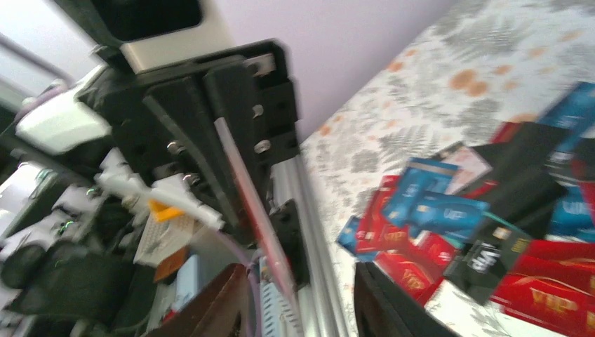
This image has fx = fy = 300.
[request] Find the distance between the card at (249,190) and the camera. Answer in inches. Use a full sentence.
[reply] Looking through the camera, the card at (249,190) is about 4.3 inches away.
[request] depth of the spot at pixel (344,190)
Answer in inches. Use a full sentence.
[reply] In camera coordinates, the spot at pixel (344,190) has a depth of 21.5 inches.
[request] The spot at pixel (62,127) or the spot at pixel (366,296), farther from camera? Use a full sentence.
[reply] Comparing the spot at pixel (366,296) and the spot at pixel (62,127), the more distant object is the spot at pixel (62,127).
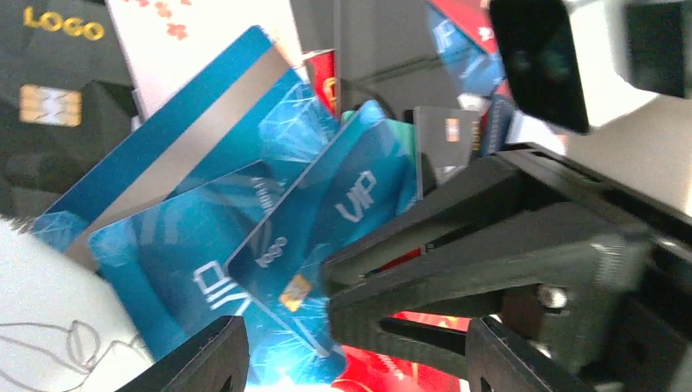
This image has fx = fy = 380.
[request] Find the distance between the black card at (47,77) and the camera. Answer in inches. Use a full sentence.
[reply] Looking through the camera, the black card at (47,77) is about 3.6 inches away.
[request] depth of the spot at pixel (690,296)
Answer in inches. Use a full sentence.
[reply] In camera coordinates, the spot at pixel (690,296) has a depth of 3.7 inches.
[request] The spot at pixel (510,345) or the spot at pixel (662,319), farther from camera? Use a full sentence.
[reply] Comparing the spot at pixel (662,319) and the spot at pixel (510,345), the more distant object is the spot at pixel (662,319).
